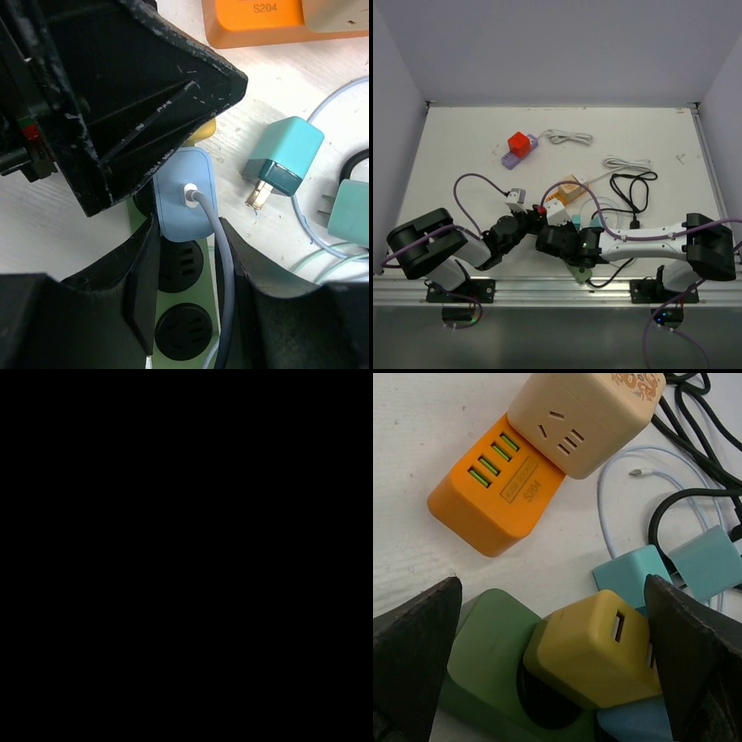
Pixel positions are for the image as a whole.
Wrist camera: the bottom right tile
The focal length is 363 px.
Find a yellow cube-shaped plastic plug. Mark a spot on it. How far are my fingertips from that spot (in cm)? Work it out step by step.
Where the fingertips would meet: at (552, 584), depth ≈ 14.8 cm
Yellow cube-shaped plastic plug: at (590, 655), depth ≈ 12.1 cm
Forward = object depth − fingertip depth = 12.1 − 14.8 = -2.7 cm
Right of the fingertips ≈ 1.4 cm
Down from the fingertips ≈ 2.0 cm
Total distance = √(forward² + right² + down²) = √((-2.7)² + 1.4² + 2.0²) = 3.6 cm
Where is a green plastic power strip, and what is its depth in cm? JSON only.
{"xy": [488, 660], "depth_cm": 14.2}
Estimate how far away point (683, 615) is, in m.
0.10
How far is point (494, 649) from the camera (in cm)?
14.6
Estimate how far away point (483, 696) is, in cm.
13.6
